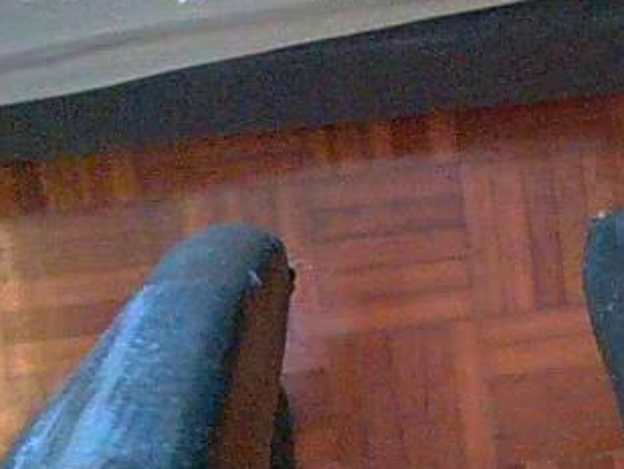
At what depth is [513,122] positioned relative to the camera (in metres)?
0.681

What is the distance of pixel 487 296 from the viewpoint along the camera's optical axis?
0.682 m

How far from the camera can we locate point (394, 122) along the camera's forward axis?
68.6 centimetres

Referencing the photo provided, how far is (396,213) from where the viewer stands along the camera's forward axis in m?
0.689

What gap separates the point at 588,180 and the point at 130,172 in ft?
1.256

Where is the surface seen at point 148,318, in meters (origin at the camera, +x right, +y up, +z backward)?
(-0.014, -0.007, -0.072)

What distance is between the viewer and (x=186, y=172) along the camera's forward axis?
700 mm

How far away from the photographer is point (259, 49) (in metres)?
0.439

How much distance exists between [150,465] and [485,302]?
0.644m

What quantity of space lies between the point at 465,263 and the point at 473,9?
0.991 ft

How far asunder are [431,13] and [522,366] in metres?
0.361

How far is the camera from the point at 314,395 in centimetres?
69.6

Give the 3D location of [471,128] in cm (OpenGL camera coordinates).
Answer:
(13.6, 8.9, -68.4)

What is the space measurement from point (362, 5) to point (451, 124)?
11.51 inches

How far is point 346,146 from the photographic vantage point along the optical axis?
692mm

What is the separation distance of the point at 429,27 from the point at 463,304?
1.012 feet

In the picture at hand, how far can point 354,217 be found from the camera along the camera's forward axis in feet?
2.271

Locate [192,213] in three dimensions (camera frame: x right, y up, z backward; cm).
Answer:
(-9.5, 1.6, -69.9)
